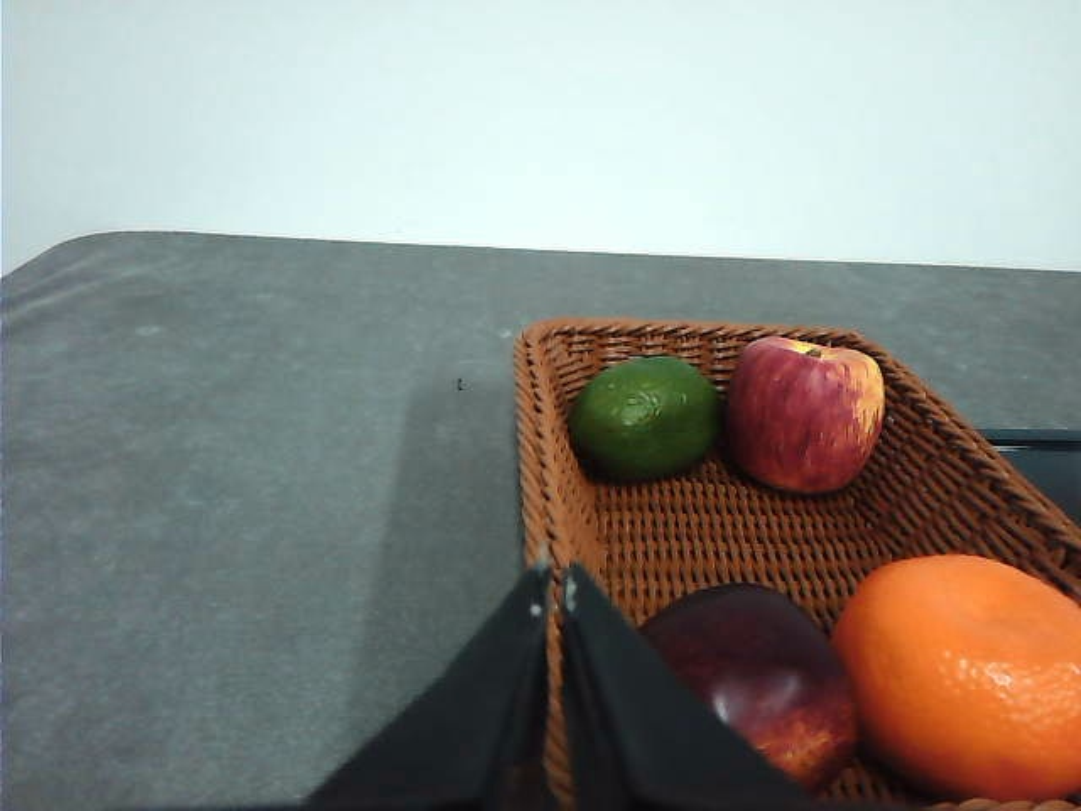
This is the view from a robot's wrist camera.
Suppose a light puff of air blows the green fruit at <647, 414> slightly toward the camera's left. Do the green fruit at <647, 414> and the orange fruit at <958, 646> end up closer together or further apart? further apart
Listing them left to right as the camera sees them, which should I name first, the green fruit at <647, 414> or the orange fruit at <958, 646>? the green fruit
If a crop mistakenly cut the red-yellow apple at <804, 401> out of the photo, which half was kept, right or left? left
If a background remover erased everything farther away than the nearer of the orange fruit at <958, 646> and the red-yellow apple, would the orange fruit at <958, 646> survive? yes
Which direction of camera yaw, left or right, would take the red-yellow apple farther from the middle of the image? left
